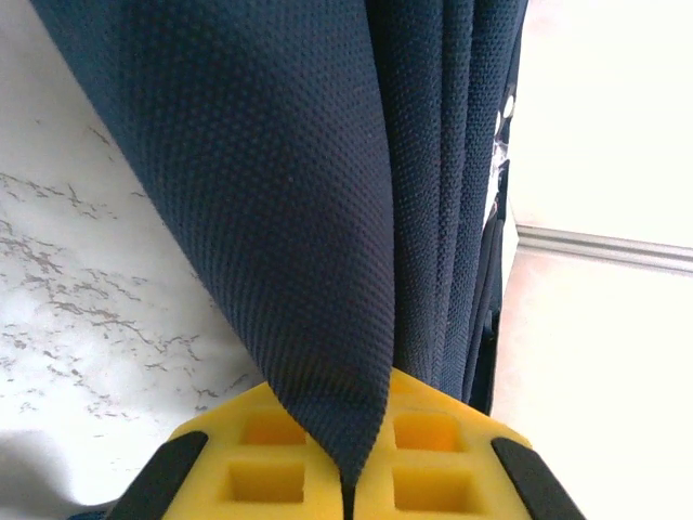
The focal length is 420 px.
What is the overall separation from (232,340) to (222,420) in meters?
0.123

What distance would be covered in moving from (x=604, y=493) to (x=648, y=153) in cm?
45.3

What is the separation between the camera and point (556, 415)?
62.8cm

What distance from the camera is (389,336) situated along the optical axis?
0.213 feet

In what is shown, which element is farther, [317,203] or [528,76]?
[528,76]

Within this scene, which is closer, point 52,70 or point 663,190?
point 52,70

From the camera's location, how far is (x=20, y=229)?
0.367 feet

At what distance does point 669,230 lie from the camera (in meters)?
0.566

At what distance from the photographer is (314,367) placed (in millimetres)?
62

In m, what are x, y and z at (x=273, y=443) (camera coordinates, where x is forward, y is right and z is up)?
(0.073, -0.012, -0.032)

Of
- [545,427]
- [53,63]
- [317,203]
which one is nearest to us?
[317,203]

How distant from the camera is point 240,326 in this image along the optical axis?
0.200ft

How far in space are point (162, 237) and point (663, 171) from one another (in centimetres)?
53.0

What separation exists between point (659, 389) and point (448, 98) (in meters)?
0.675

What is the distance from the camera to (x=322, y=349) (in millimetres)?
61

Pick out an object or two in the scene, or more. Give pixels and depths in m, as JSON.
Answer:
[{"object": "navy fabric", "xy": [292, 217], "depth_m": 0.055}]

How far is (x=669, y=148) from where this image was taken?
0.427 m

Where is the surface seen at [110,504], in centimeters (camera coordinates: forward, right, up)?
(15.0, -8.4, -8.8)
